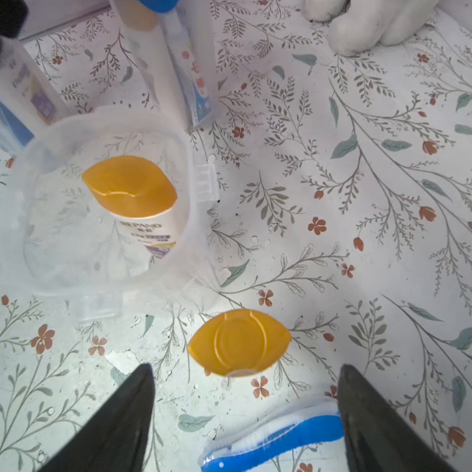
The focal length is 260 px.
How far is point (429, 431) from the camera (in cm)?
19.0
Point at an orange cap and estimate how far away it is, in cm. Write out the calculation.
Pixel: (239, 343)
Edges: (211, 370), (269, 315)
Size in the image = √((269 - 211)² + (370 - 315)²) = 80 px
True size ≈ 3.0 cm
Distance = focal length × true size / size in the image = 260 × 3.0 / 80 = 9.8 cm
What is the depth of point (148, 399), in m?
0.092
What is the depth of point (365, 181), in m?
0.265
